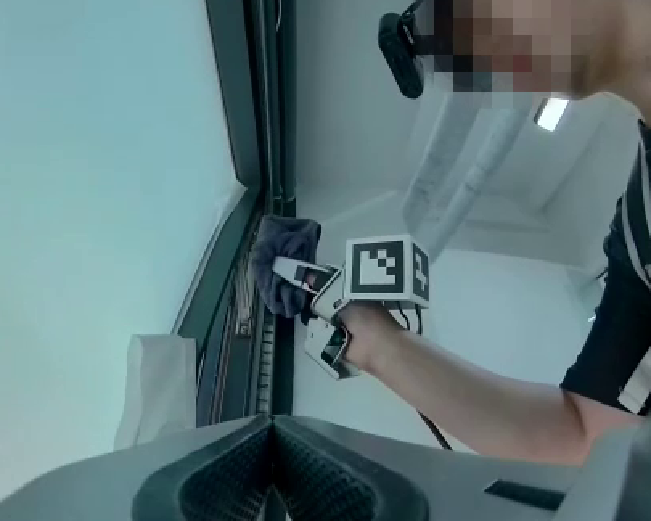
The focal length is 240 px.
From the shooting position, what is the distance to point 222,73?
0.315m

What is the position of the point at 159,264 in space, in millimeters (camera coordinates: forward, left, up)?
(252, 200, 0)

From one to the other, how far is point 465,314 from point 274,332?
1.712m

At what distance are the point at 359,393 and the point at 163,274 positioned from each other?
1.073 ft

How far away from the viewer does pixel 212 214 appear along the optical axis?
0.394 meters

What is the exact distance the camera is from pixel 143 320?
0.221 meters

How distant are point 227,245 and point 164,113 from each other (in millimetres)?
222

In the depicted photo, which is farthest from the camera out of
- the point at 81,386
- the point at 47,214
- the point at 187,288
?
the point at 187,288

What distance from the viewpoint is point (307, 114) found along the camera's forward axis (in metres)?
0.486

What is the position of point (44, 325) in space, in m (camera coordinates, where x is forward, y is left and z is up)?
(0.096, 0.197, -0.040)

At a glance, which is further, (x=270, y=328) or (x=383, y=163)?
(x=383, y=163)

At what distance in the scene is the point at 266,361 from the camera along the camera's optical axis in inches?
11.68

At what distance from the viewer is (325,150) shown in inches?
21.85

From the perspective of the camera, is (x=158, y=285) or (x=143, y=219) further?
(x=158, y=285)

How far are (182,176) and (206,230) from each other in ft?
0.364

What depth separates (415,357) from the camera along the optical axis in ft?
0.737

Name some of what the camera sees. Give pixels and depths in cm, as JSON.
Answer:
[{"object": "cloth", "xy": [285, 248], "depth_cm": 32.6}]

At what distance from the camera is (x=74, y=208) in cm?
12.5
